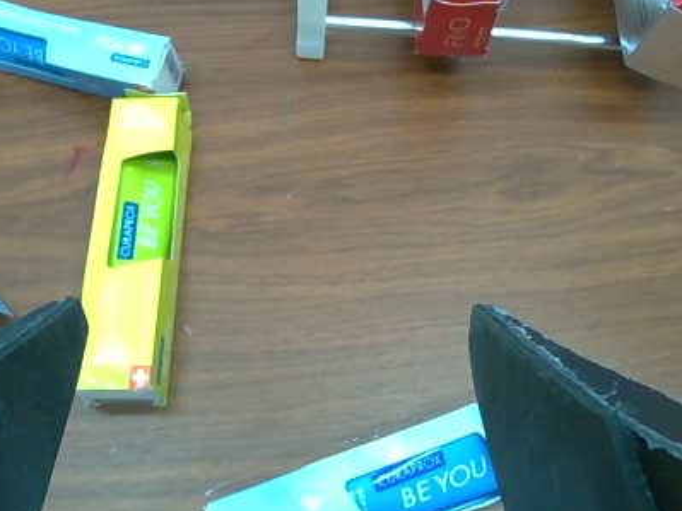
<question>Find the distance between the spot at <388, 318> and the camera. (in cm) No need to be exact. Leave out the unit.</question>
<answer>34</answer>
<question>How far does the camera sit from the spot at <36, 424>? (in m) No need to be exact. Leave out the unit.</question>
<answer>0.12</answer>
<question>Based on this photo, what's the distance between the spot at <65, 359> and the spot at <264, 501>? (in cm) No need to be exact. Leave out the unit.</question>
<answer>16</answer>
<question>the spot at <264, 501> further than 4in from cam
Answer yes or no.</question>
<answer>Yes.</answer>
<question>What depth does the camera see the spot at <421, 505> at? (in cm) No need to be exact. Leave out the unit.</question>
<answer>28</answer>
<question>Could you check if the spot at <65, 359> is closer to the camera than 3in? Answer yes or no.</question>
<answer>No.</answer>
